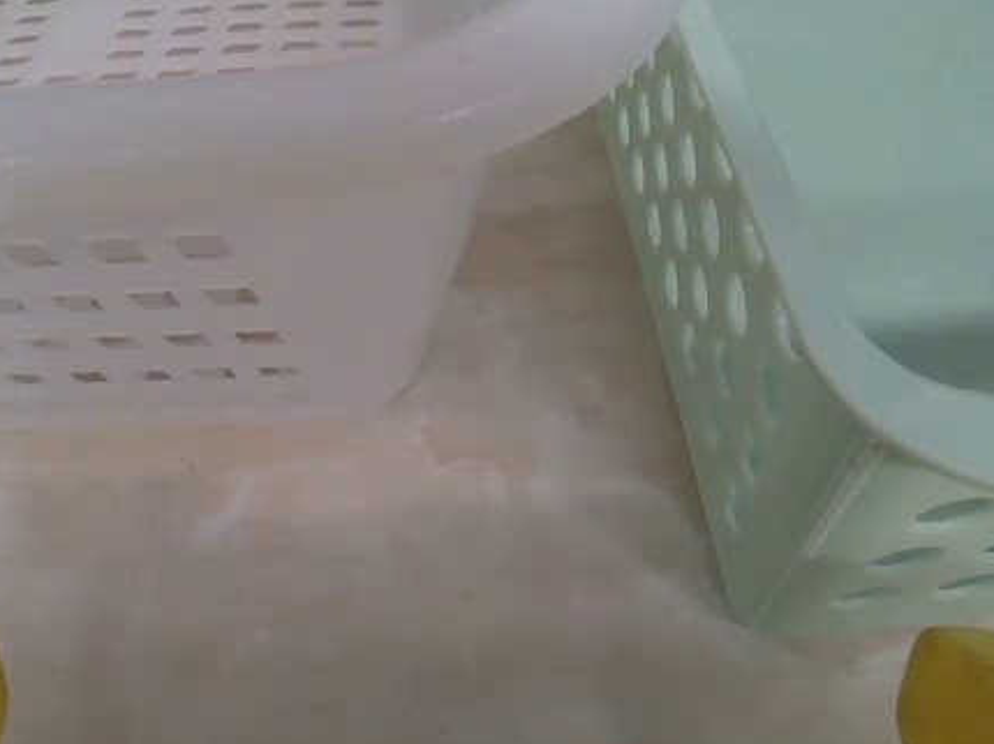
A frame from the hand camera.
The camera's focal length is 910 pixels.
[INFO] Image-frame vertical shift to point the gripper at the white basket at <181, 51>: up
[INFO] the white basket at <181, 51> L/R of the gripper: left
[INFO] fingertips to the white basket at <181, 51> along approach axis: 187 millimetres
